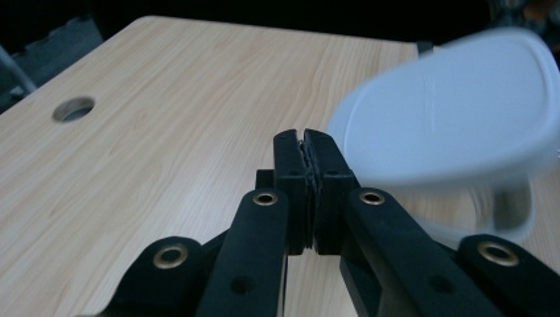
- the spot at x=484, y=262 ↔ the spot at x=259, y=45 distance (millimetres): 419
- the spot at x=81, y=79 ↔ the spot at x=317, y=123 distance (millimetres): 333
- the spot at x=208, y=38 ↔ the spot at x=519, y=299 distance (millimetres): 476
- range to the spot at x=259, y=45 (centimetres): 42.4
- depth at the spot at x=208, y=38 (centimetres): 44.6
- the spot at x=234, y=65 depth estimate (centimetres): 39.5
